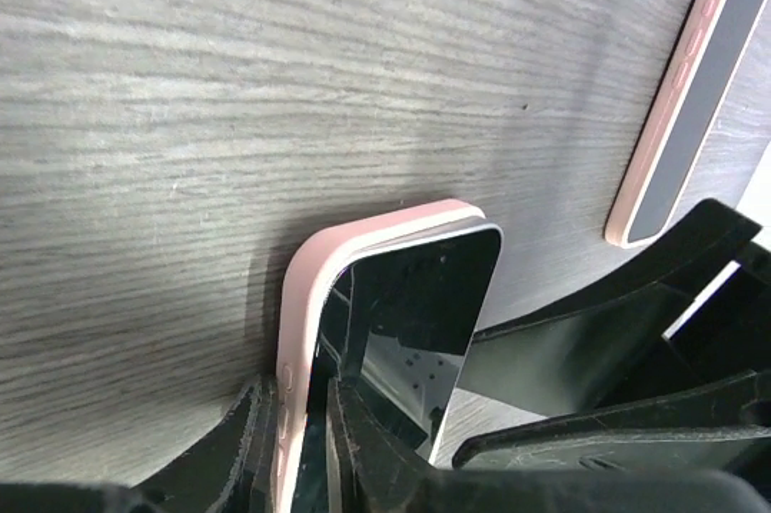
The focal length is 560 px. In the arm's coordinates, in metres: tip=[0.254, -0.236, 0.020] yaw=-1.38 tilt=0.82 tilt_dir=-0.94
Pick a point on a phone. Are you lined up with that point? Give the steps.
Phone: at (385, 290)
Going straight down, the gripper lands at: (302, 390)
Gap right in the picture ≈ 0.025 m
Gap up in the picture ≈ 0.023 m
Picture right, in the arm's axes = (cos(yaw), sin(yaw)) = (cos(-1.38), sin(-1.38)) = (0.190, -0.982)
Picture up, in the arm's axes = (-sin(yaw), cos(yaw)) = (0.982, 0.190)
Move = gap right × picture right + gap up × picture up = 0.025 × (0.190, -0.982) + 0.023 × (0.982, 0.190) = (0.027, -0.020) m
Target = tip + move = (0.254, -0.236) + (0.027, -0.020) = (0.281, -0.256) m
Distance to move = √(0.027² + (-0.020)²) = 0.034 m
Lined up (within 0.02 m)? 0.034 ≥ 0.02, so no
